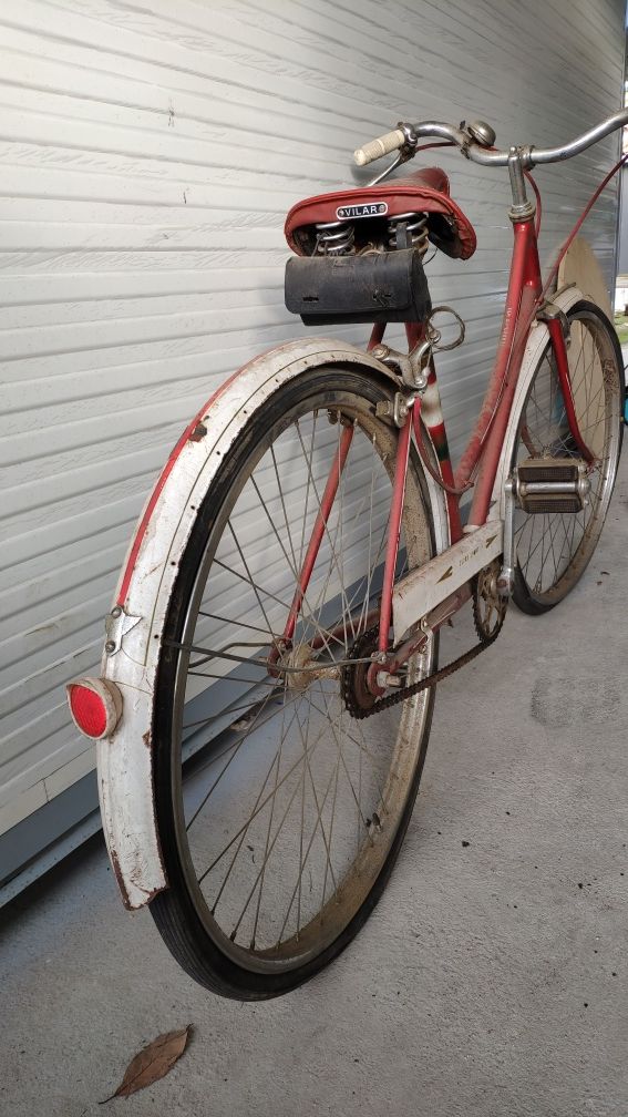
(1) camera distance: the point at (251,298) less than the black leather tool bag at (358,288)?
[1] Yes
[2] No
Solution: 2
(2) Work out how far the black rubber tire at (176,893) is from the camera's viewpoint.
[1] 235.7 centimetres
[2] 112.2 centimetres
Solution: 2
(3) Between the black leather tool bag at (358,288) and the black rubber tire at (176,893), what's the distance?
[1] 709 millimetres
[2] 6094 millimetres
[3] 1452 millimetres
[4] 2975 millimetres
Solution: 1
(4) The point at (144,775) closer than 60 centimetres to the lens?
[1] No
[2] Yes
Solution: 1
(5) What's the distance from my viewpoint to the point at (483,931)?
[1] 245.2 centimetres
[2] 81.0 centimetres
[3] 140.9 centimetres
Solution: 3
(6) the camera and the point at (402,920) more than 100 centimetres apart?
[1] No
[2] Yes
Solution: 2
